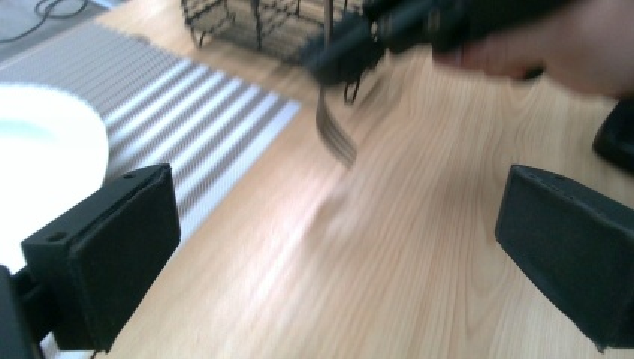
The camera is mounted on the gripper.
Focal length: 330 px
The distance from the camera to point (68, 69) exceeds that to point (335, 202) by 84 millimetres.
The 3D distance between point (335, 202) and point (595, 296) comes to 198 millimetres.
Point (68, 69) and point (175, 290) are 284 millimetres apart.
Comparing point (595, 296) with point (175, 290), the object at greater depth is point (175, 290).
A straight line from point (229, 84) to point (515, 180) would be 305 millimetres long.
